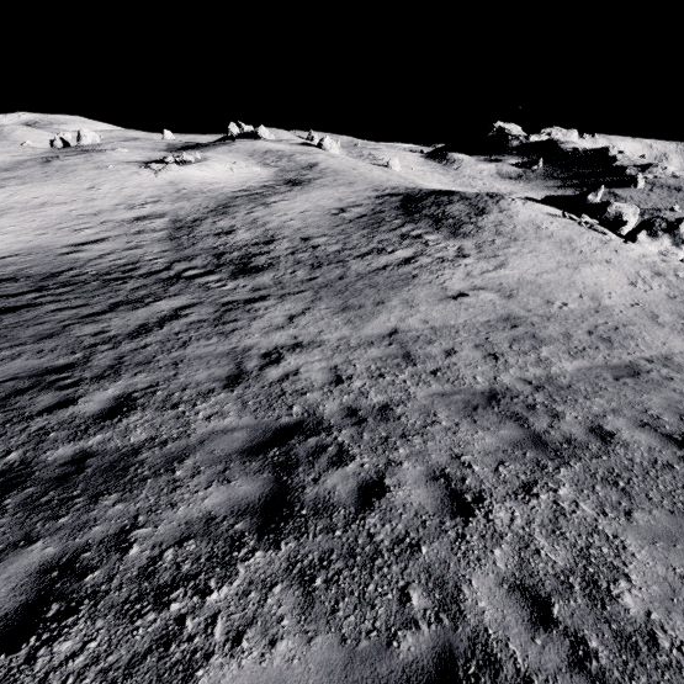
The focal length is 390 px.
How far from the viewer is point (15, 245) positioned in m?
21.5

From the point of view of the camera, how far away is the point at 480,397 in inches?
303

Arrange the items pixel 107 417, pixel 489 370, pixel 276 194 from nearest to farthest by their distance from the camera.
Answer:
pixel 107 417 < pixel 489 370 < pixel 276 194

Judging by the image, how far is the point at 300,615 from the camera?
127 inches

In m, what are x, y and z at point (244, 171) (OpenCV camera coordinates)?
(-10.47, -18.39, 43.32)

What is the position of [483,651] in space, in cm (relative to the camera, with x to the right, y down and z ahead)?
(107, 233, 290)

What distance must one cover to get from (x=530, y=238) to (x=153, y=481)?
23219 mm

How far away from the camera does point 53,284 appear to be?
1578cm

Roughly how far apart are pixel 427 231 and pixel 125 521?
892 inches

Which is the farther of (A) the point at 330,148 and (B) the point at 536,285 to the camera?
(A) the point at 330,148

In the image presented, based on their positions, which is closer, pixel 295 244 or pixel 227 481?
pixel 227 481

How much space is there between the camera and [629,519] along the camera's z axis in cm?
437

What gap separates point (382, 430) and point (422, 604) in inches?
125

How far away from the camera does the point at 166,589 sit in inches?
135

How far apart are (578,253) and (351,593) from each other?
22.0 m

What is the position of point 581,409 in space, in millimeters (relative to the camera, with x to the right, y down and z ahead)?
(4416, 1250, 7128)

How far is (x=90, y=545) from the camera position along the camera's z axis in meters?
3.89

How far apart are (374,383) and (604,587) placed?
17.0 ft

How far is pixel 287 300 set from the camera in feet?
45.7

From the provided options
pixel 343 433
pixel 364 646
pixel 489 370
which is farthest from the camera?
pixel 489 370

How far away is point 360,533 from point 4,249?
25204mm

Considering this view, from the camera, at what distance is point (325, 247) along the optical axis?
21468 millimetres
